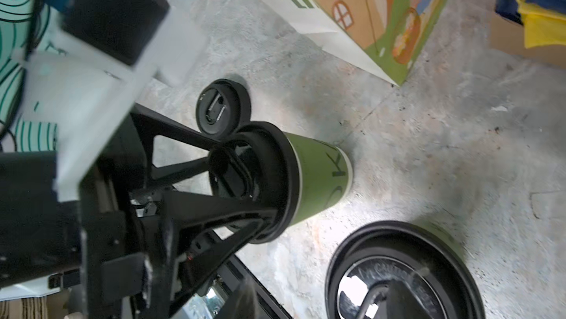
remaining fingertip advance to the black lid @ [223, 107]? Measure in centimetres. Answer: approx. 28.2 centimetres
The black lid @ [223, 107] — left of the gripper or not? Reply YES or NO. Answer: YES
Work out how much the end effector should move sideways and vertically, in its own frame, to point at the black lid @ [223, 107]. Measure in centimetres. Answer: left by 12.6 centimetres and down by 3.3 centimetres
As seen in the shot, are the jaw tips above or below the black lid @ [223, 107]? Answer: below
